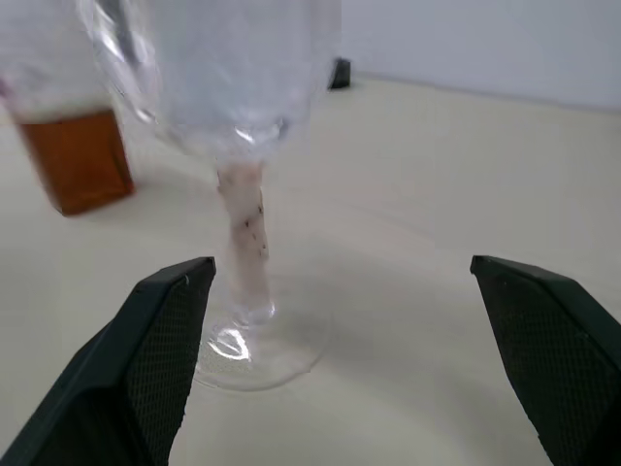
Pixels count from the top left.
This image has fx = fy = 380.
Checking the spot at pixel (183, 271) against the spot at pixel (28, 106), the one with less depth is the spot at pixel (183, 271).
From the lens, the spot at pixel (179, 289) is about eight centimetres away.
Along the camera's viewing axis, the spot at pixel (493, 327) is nine centimetres out.
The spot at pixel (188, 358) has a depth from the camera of eight centimetres.
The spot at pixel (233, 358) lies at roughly fifteen centimetres from the camera.
